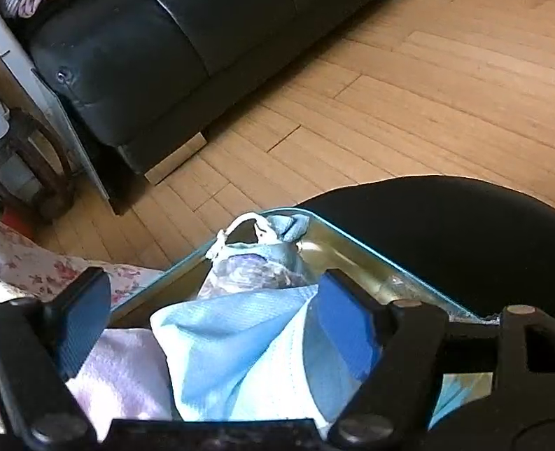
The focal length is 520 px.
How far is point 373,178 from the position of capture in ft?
2.81

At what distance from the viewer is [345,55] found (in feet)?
3.70

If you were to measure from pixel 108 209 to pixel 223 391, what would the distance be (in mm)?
984

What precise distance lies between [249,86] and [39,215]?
0.59 metres

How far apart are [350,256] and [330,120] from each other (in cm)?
76.9

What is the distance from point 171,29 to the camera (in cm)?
91.3

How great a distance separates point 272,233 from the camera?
0.28 meters

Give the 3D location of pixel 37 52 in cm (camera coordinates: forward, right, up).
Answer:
(99.5, -51.4, 36.3)

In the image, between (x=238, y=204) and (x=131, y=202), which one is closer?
(x=238, y=204)

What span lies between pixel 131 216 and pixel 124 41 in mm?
359

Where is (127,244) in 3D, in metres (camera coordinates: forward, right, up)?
(0.998, -0.291, -0.040)

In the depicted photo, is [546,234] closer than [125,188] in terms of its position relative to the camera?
Yes

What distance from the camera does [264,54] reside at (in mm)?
1065

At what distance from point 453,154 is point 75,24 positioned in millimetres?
760

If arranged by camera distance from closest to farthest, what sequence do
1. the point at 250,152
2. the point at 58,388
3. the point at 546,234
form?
the point at 58,388 → the point at 546,234 → the point at 250,152

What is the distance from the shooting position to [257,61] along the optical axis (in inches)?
41.91

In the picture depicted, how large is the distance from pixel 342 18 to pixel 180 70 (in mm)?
422

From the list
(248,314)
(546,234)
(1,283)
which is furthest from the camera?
(1,283)

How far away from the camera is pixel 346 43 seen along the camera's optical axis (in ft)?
3.81

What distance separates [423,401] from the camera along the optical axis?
0.07 m

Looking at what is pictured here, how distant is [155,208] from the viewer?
1040 millimetres

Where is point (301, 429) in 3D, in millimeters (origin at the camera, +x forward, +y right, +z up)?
(62, 3, -26)

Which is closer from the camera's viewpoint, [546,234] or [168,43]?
[546,234]
